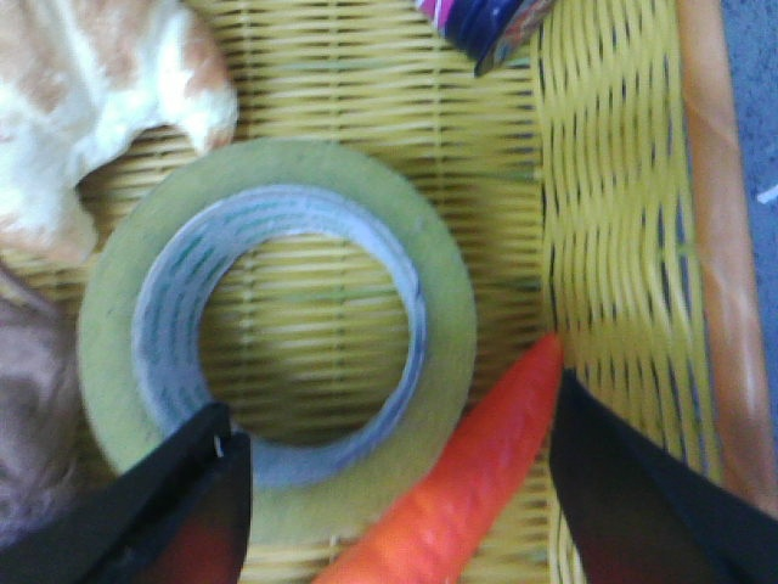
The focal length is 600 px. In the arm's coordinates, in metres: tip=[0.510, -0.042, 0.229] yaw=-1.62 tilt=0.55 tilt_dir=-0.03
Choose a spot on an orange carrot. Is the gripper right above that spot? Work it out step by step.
Orange carrot: pixel (422, 542)
Spot straight below the gripper: (401, 428)
Error right in the image ≈ 0.005 m
Error up in the image ≈ -0.033 m
Image right, in the arm's axes = (cos(yaw), sin(yaw)) = (cos(-1.62), sin(-1.62)) = (-0.049, -0.999)
Image up, in the arm's axes = (-sin(yaw), cos(yaw)) = (0.999, -0.049)
Move = error right · image right + error up · image up = 0.005 · (-0.049, -0.999) + (-0.033) · (0.999, -0.049) = (-0.033, -0.003) m
Goal = tip + move = (0.510, -0.042) + (-0.033, -0.003) = (0.477, -0.045) m
Length of the move = √((-0.033)² + (-0.003)²) = 0.033 m
Lined up (within 0.02 m)? 0.033 ≥ 0.02, so no
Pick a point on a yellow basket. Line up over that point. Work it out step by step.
Yellow basket: pixel (550, 158)
Spot straight below the gripper: (401, 428)
Error right in the image ≈ 0.056 m
Error up in the image ≈ 0.093 m
Image right, in the arm's axes = (cos(yaw), sin(yaw)) = (cos(-1.62), sin(-1.62)) = (-0.049, -0.999)
Image up, in the arm's axes = (-sin(yaw), cos(yaw)) = (0.999, -0.049)
Move = error right · image right + error up · image up = 0.056 · (-0.049, -0.999) + 0.093 · (0.999, -0.049) = (0.090, -0.061) m
Goal = tip + move = (0.510, -0.042) + (0.090, -0.061) = (0.600, -0.103) m
Length of the move = √(0.090² + (-0.061)²) = 0.109 m
Lined up before the move (within 0.02 m)? 0.109 ≥ 0.02, so no
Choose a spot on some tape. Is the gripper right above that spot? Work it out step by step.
Tape: pixel (255, 191)
Spot straight below the gripper: (401, 428)
Error right in the image ≈ -0.041 m
Error up in the image ≈ 0.068 m
Image right, in the arm's axes = (cos(yaw), sin(yaw)) = (cos(-1.62), sin(-1.62)) = (-0.049, -0.999)
Image up, in the arm's axes = (-sin(yaw), cos(yaw)) = (0.999, -0.049)
Move = error right · image right + error up · image up = -0.041 · (-0.049, -0.999) + 0.068 · (0.999, -0.049) = (0.070, 0.038) m
Goal = tip + move = (0.510, -0.042) + (0.070, 0.038) = (0.580, -0.004) m
Length of the move = √(0.070² + 0.038²) = 0.080 m
Lined up (within 0.02 m)? 0.080 ≥ 0.02, so no
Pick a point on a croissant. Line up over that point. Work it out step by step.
Croissant: pixel (99, 72)
Spot straight below the gripper: (401, 428)
Error right in the image ≈ -0.094 m
Error up in the image ≈ 0.112 m
Image right, in the arm's axes = (cos(yaw), sin(yaw)) = (cos(-1.62), sin(-1.62)) = (-0.049, -0.999)
Image up, in the arm's axes = (-sin(yaw), cos(yaw)) = (0.999, -0.049)
Move = error right · image right + error up · image up = -0.094 · (-0.049, -0.999) + 0.112 · (0.999, -0.049) = (0.116, 0.088) m
Goal = tip + move = (0.510, -0.042) + (0.116, 0.088) = (0.626, 0.046) m
Length of the move = √(0.116² + 0.088²) = 0.146 m
Lined up before the move (within 0.02 m)? 0.146 ≥ 0.02, so no
